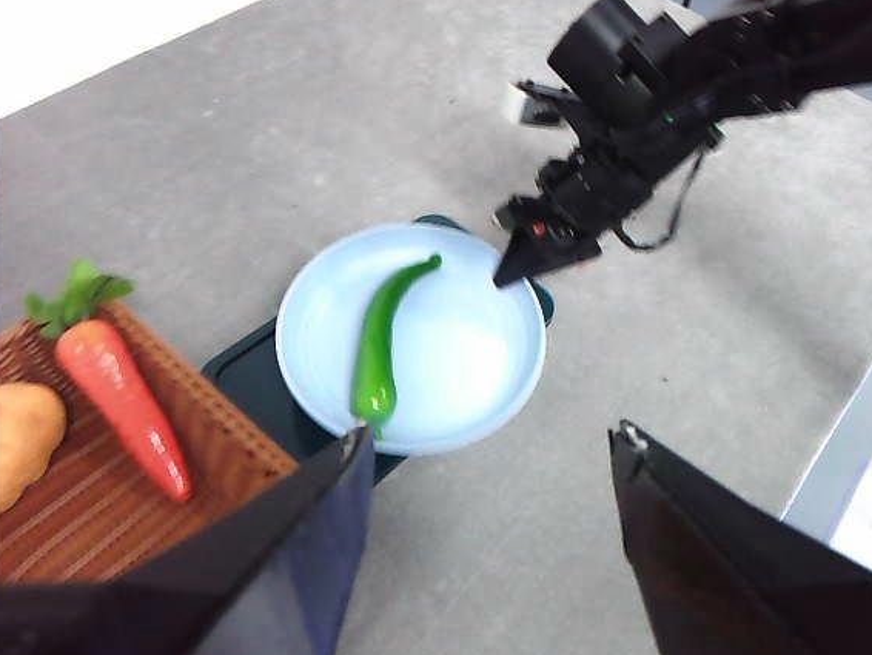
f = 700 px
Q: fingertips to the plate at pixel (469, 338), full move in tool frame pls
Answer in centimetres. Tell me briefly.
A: Go 2.0cm to the left, 14.3cm down and 38.5cm forward.
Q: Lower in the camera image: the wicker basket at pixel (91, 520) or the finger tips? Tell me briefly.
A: The wicker basket at pixel (91, 520) is lower in the camera image.
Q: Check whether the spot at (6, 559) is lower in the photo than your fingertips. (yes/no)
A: Yes.
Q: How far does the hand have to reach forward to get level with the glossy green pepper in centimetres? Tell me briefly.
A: 31.2cm along the approach axis.
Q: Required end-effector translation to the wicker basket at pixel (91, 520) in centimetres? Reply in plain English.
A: 26.5cm to the left, 22.3cm down and 26.8cm forward in the gripper frame.
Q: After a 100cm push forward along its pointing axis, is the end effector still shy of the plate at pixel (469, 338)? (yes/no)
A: No.
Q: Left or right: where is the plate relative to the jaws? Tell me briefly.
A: Going by the photo, left.
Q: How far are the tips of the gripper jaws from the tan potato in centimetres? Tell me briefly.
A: 44.2cm, roughly.
